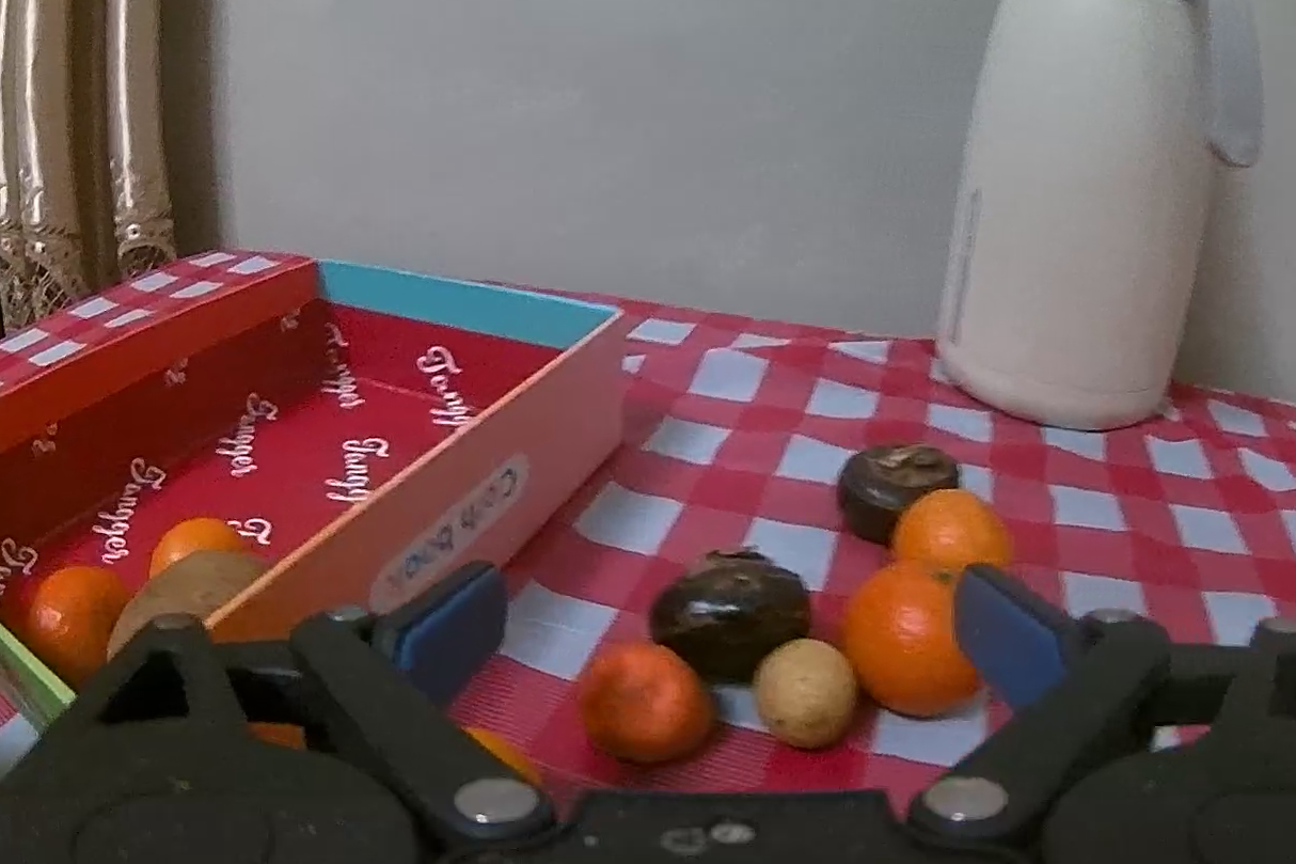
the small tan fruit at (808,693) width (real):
1.0 in
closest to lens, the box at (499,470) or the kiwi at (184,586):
The kiwi
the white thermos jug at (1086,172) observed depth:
12.5 in
